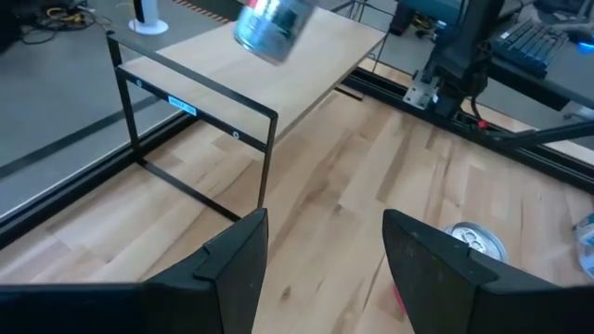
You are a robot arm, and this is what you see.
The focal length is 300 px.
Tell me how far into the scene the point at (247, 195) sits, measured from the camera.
It's roughly 42.0 cm from the lens.
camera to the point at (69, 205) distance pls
36.0 cm or so.
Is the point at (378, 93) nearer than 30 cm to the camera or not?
nope
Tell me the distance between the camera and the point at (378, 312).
I'd estimate 33.9 cm.
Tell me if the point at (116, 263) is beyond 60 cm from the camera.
nope
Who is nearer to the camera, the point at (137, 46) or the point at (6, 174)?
The nearer one is the point at (137, 46).
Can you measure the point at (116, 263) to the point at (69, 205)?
It's about 10.6 cm.
